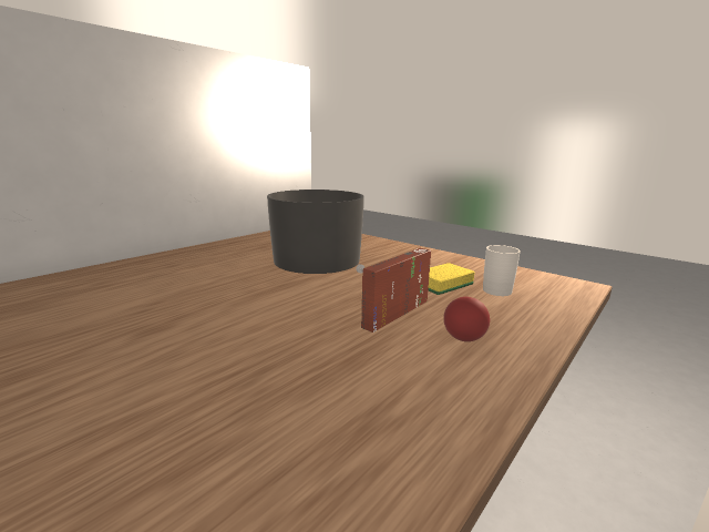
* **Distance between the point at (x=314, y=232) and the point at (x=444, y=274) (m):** 0.286 meters
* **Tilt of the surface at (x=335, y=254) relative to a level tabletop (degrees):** 86 degrees
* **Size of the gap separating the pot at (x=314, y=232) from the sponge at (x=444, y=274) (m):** 0.161 meters
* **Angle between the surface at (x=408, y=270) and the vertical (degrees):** 0 degrees
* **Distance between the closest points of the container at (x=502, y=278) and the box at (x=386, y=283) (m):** 0.133 meters
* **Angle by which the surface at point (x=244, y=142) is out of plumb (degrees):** 0 degrees
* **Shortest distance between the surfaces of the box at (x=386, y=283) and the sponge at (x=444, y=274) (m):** 0.043 meters
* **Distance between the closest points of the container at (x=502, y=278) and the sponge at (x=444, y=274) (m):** 0.023 meters
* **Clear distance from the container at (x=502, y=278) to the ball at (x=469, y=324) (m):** 0.172 meters
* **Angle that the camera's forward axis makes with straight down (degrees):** 72 degrees
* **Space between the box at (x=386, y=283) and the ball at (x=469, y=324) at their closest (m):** 0.081 meters
